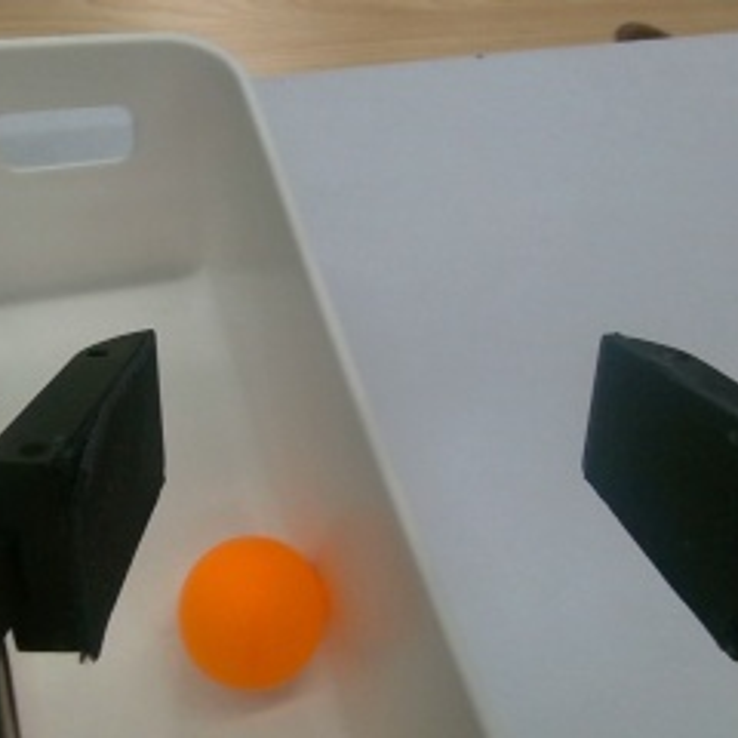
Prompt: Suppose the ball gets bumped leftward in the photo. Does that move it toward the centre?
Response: no

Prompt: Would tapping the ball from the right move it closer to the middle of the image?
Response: no

